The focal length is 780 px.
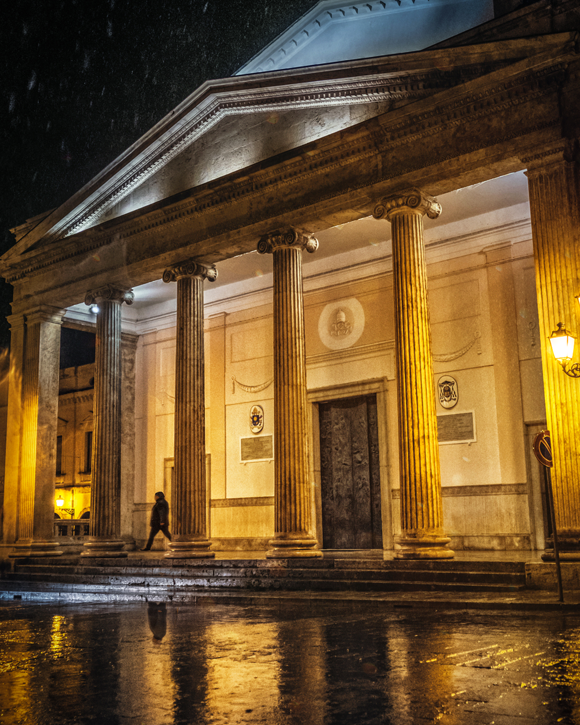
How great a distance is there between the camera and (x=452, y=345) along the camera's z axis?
18.0m

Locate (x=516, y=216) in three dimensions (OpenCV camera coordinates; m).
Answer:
(5.04, -3.25, 17.15)

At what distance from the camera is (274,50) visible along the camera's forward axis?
61.0ft

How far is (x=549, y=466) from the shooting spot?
32.1 ft

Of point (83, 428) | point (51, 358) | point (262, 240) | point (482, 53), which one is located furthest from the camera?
point (83, 428)

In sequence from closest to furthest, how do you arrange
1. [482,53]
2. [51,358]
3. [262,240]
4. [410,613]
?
[410,613]
[482,53]
[262,240]
[51,358]

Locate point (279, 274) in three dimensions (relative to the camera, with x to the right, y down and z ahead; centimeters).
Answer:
(-22, -182, 1607)

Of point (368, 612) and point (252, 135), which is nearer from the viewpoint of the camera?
point (368, 612)

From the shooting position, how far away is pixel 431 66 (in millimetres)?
13814

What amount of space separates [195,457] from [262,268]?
22.0 feet

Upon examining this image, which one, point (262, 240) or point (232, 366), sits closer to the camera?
point (262, 240)

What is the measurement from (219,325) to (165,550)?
271 inches

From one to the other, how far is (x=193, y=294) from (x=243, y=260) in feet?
11.2

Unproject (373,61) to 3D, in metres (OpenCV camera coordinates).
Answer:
(1.57, -5.64, 14.58)

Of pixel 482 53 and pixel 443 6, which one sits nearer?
pixel 482 53

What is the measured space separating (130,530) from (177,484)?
8.73 metres

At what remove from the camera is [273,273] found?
1622 centimetres

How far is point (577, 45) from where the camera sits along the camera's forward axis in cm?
1198

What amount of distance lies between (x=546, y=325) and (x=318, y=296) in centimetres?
963

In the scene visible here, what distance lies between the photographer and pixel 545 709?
4.48 meters

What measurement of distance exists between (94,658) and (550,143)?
396 inches

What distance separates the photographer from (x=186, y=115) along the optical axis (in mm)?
18031

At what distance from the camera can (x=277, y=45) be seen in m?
18.5
